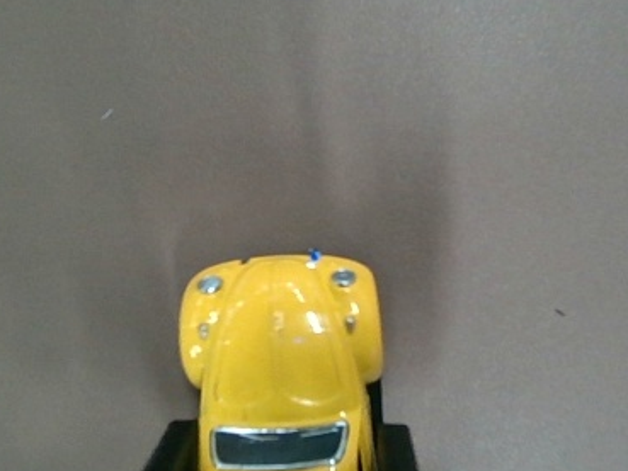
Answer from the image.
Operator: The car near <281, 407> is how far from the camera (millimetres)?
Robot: Relative to the camera, the car near <281, 407> sits at a depth of 138 millimetres.
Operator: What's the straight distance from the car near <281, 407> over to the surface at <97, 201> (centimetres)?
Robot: The real-world distance between the car near <281, 407> and the surface at <97, 201> is approximately 7.3 centimetres.
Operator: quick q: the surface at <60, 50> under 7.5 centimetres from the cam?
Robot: no
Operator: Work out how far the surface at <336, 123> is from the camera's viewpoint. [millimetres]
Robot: The camera sees the surface at <336, 123> at a depth of 164 millimetres.
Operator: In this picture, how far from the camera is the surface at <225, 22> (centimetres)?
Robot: From where the picture was taken, the surface at <225, 22> is about 16.3 centimetres away.
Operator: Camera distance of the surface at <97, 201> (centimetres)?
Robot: The depth of the surface at <97, 201> is 17.0 centimetres.
